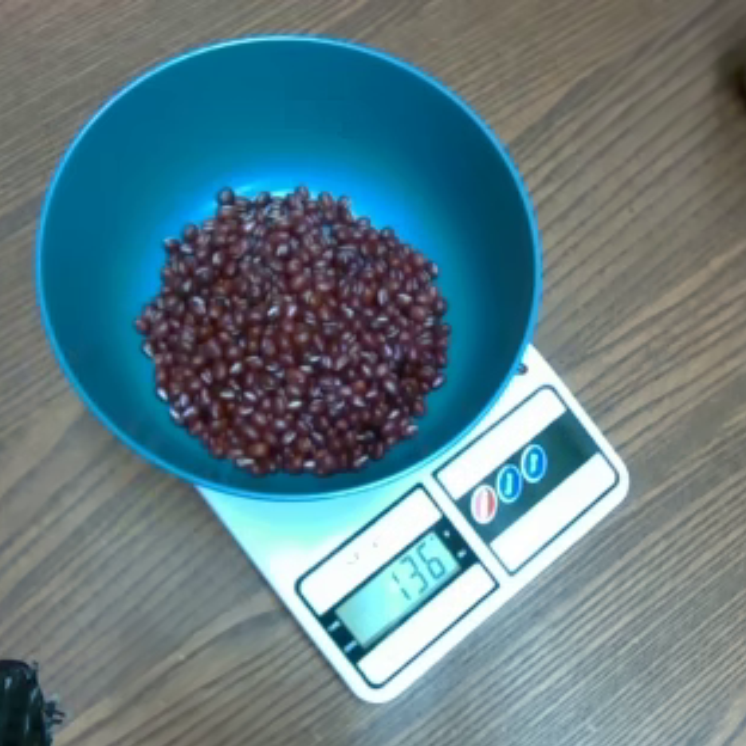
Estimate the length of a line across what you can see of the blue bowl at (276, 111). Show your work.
Actual span: about 16.7 cm
Edge pixels: (37, 267), (539, 267)
Apparent span = 539 - 37 = 502 px
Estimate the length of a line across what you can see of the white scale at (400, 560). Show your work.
Actual span: about 15.1 cm
Edge pixels: (284, 604), (567, 392)
Apparent span = sqrt((567 - 284)^2 + (604 - 392)^2) = 354 px
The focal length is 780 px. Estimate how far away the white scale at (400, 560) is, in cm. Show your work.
Distance from the camera = focal length * actual span / apparent span = 780 * 15.1 / 354 = 33.3 cm
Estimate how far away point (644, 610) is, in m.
0.349
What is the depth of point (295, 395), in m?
0.290
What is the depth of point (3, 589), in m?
0.319
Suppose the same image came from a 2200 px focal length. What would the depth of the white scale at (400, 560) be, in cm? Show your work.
Distance from the camera = focal length * actual span / apparent span = 2200 * 15.1 / 354 = 93.8 cm
